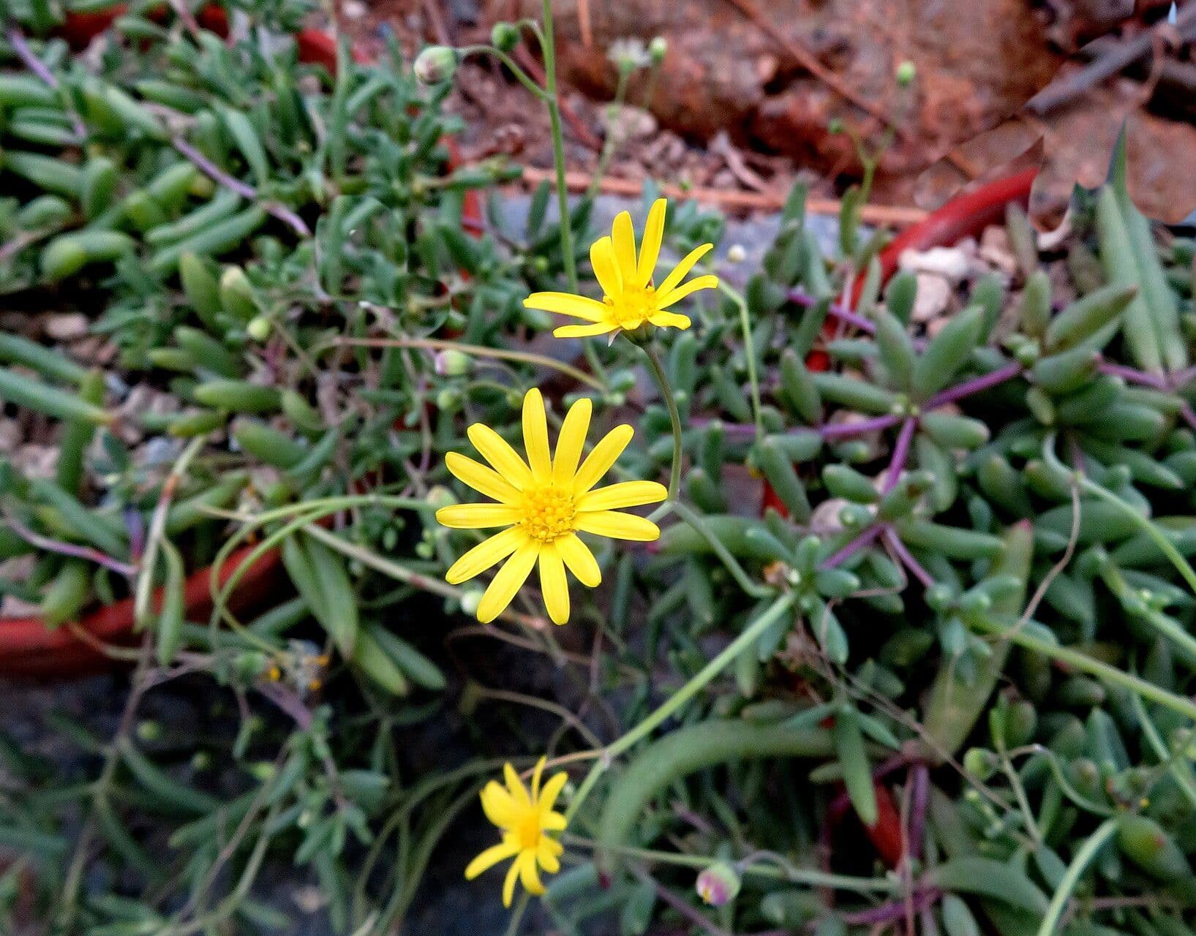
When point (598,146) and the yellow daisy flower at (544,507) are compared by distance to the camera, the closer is the yellow daisy flower at (544,507).
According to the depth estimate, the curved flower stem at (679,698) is 4.4 in from the camera.
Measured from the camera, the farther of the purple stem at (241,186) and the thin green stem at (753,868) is the purple stem.
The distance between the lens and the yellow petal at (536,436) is 3.9 in.
